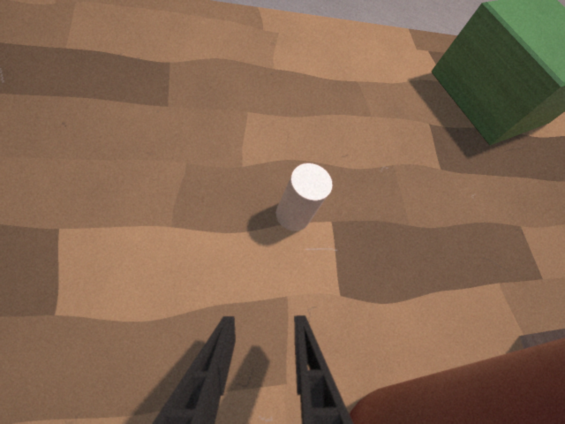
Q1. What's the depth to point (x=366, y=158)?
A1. 18 cm

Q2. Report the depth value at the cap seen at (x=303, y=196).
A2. 13 cm

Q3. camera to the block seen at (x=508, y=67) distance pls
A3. 18 cm

